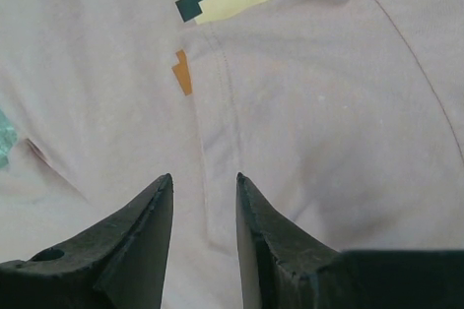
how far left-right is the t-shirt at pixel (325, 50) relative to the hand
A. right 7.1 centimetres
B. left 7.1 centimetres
A
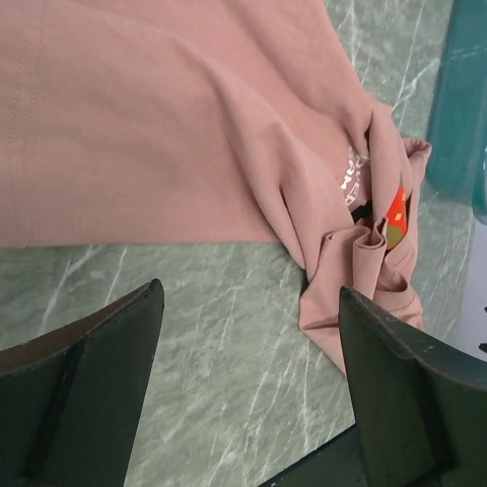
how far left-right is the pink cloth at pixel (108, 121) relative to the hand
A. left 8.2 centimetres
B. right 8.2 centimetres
A
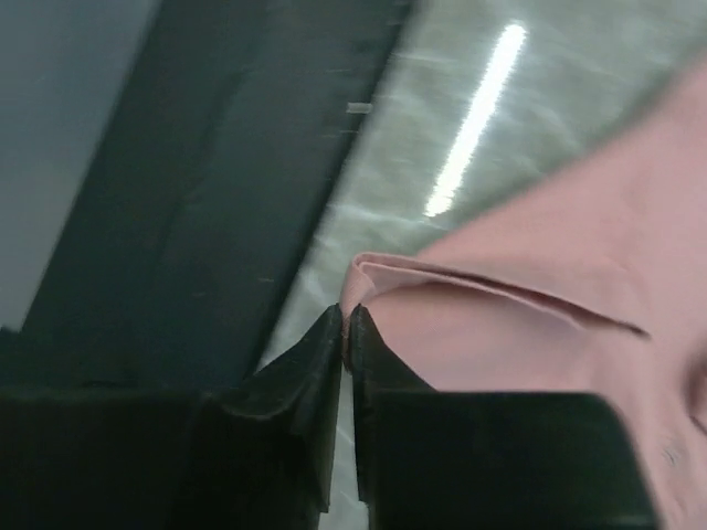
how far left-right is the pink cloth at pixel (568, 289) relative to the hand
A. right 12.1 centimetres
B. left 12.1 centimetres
A
